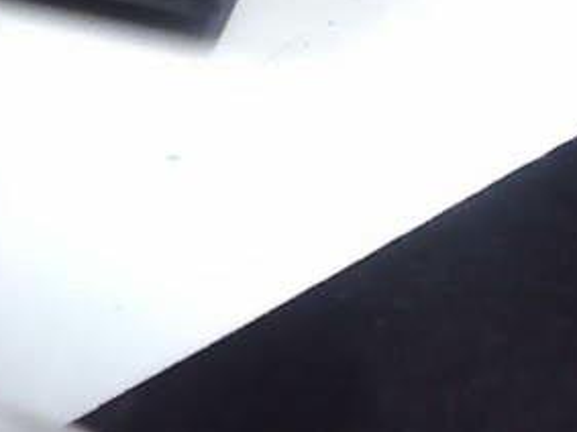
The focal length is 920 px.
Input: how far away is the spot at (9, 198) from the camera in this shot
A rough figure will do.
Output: That's 19cm.
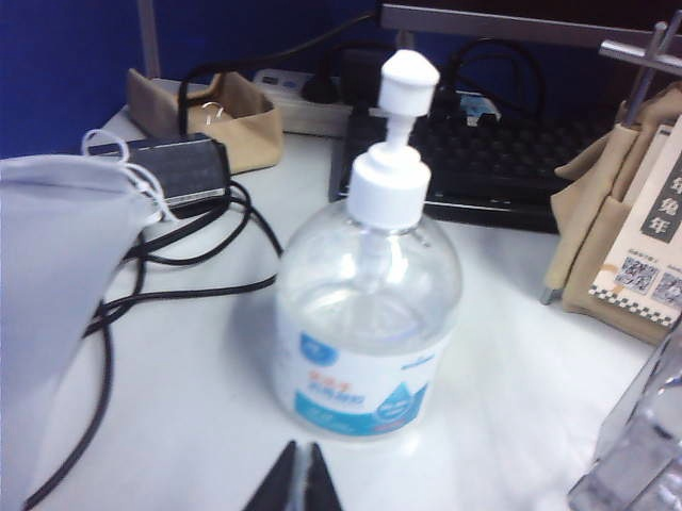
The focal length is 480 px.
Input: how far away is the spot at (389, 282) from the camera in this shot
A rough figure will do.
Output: That's 20cm.
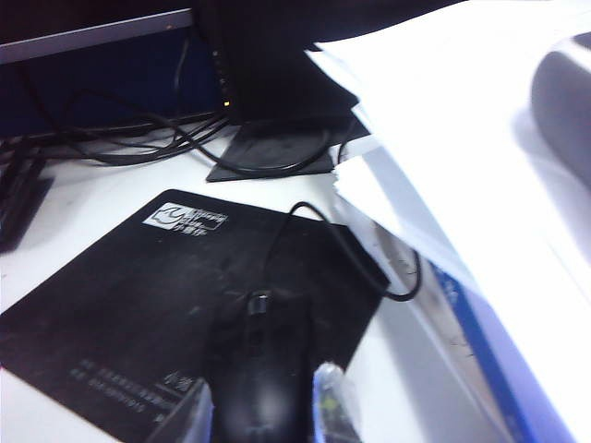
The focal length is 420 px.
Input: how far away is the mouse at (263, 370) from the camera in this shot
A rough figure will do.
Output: That's 21cm.
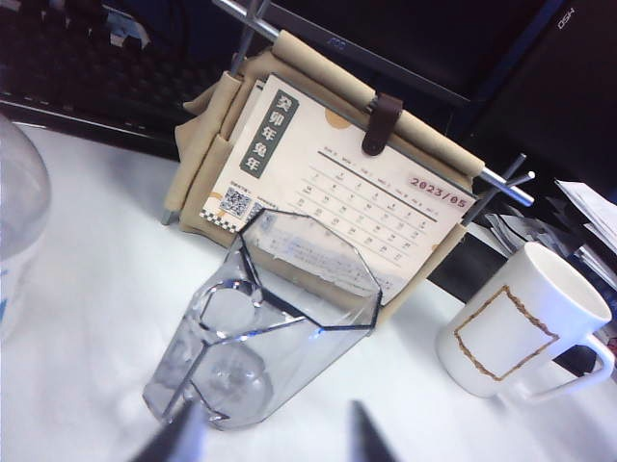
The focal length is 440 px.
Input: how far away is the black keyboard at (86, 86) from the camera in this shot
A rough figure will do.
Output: That's 36cm.
